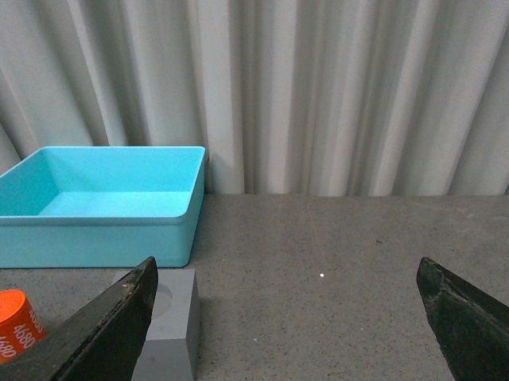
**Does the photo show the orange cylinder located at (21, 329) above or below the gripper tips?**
Below

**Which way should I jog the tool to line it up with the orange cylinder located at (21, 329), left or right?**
Left

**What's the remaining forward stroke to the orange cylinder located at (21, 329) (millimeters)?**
123 mm

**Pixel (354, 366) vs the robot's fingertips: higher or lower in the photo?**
Lower

